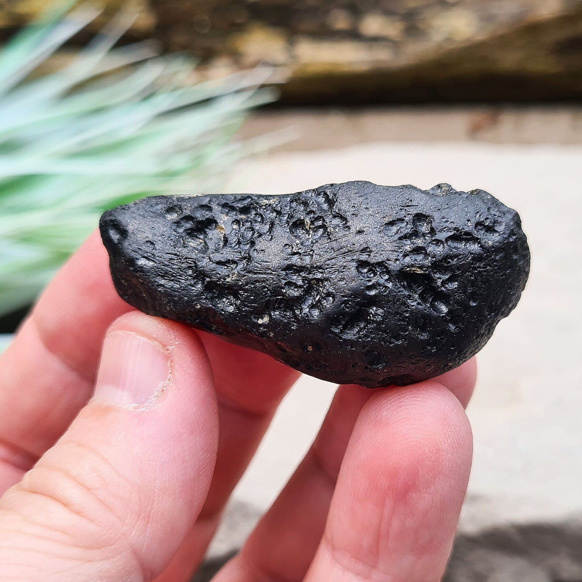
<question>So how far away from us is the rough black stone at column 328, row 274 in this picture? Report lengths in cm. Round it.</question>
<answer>Roughly 13 centimeters from the viewpoint.</answer>
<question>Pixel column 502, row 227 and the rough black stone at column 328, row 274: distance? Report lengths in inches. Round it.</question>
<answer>It's about 1 inch.</answer>
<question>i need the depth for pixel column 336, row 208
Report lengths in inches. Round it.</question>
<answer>The depth is 5 inches.</answer>
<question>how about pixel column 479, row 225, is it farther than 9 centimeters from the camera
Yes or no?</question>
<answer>Yes</answer>
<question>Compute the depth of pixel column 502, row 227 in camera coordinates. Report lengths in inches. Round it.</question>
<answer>Somewhere near 5 inches.</answer>
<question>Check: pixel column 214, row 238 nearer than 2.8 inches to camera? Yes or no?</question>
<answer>No</answer>
